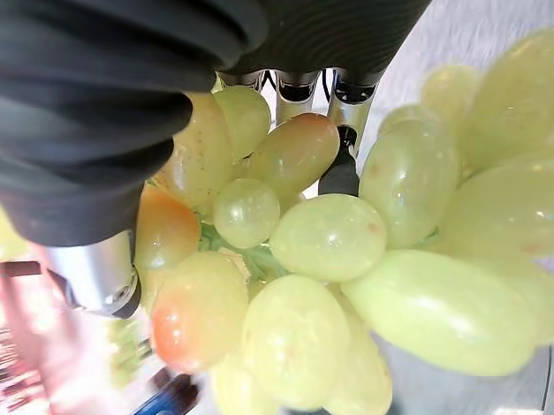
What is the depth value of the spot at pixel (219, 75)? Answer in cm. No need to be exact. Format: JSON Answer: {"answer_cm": 11}
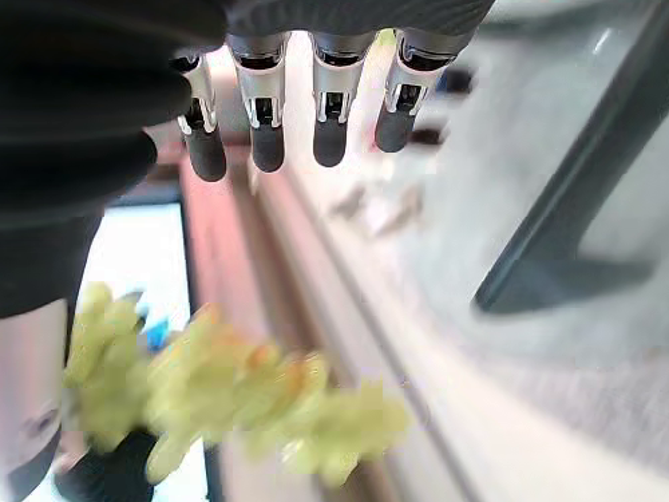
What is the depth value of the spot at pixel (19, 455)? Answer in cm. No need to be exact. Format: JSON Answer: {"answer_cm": 9}
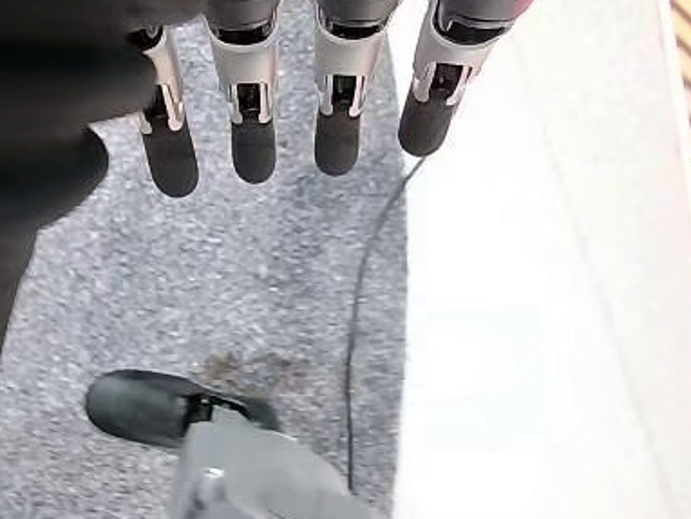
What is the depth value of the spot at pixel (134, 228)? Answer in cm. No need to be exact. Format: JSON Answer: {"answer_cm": 62}
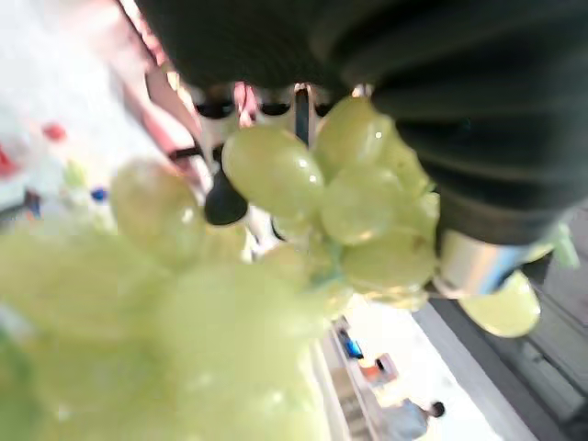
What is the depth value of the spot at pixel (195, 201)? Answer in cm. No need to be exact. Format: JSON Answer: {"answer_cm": 9}
